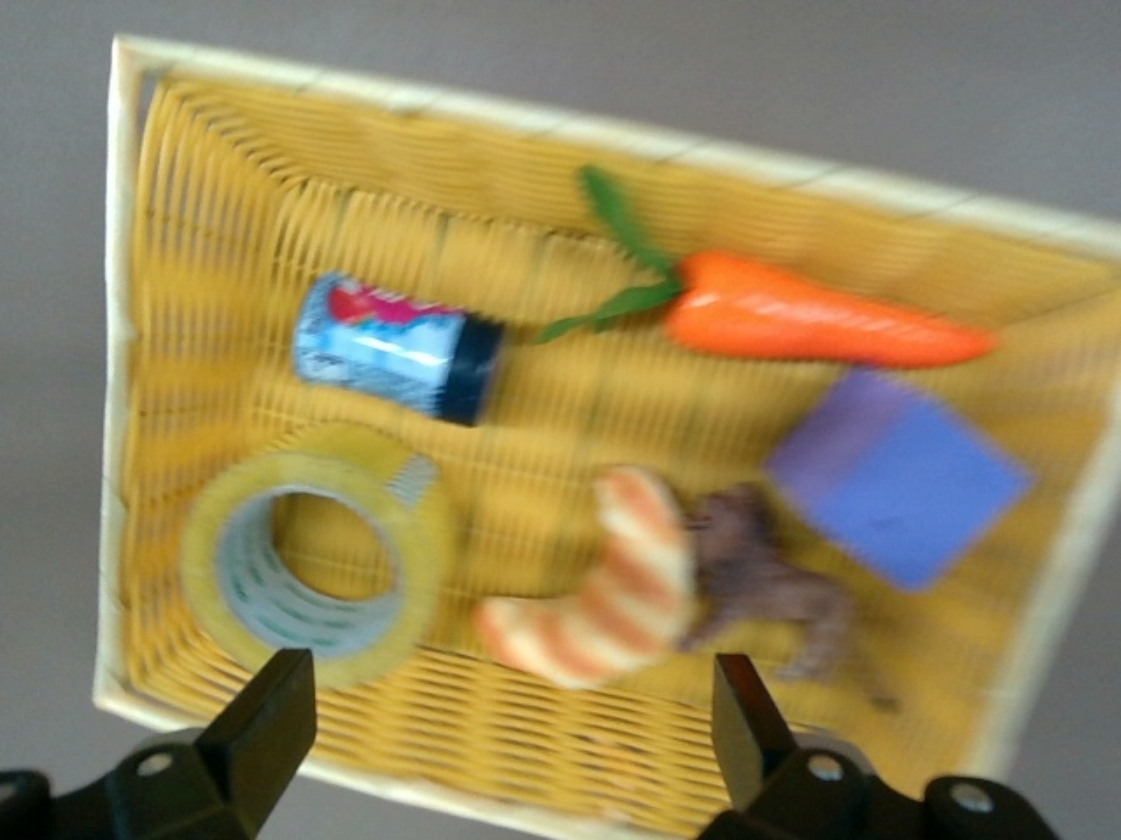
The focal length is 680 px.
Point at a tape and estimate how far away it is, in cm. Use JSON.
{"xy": [247, 599], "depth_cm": 30.3}
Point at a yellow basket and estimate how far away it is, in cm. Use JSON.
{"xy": [263, 175], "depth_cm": 28.7}
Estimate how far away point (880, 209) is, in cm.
23.8
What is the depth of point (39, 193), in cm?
31.2
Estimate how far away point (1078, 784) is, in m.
0.357
